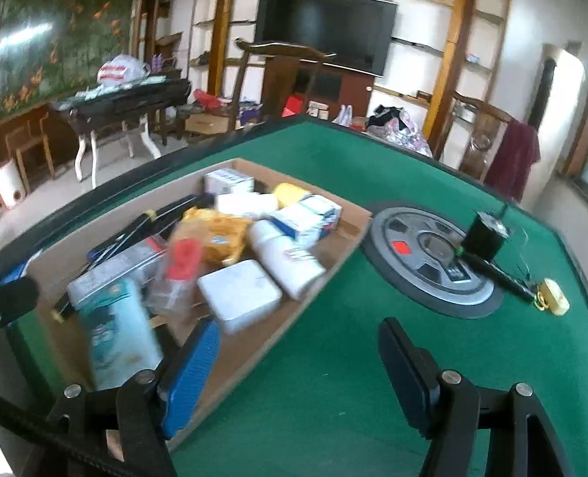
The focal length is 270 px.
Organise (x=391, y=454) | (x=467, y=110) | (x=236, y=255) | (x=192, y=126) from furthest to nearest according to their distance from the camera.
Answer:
(x=192, y=126), (x=467, y=110), (x=236, y=255), (x=391, y=454)

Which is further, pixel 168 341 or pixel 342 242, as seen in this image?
pixel 342 242

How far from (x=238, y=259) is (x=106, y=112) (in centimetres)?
148.4

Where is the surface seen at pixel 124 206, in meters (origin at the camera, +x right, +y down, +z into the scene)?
(-0.167, -0.034, 0.230)

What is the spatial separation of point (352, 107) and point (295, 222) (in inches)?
88.60

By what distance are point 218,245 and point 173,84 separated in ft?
5.601

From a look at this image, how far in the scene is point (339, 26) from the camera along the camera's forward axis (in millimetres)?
1696

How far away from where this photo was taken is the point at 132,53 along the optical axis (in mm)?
2129

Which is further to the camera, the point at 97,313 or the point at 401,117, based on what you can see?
the point at 401,117

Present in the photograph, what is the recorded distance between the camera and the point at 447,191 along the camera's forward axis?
51.0 cm

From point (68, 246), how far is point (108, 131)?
2404 millimetres

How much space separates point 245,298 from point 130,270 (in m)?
0.089

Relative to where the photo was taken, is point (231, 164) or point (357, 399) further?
point (231, 164)

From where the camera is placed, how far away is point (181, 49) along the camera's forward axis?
7.938 feet

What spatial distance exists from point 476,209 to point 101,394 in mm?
620

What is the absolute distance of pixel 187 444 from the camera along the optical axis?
0.127m

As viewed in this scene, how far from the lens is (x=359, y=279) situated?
26.8 cm

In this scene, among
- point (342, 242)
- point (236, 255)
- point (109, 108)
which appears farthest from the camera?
point (109, 108)

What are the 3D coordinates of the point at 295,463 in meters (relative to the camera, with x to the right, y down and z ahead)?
(0.001, 0.141, 0.129)

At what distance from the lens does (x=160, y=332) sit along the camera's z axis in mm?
161

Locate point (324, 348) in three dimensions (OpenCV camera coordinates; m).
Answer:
(0.024, 0.086, 0.201)

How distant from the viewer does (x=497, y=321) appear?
244 millimetres

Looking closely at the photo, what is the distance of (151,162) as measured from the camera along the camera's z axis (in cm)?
38.0
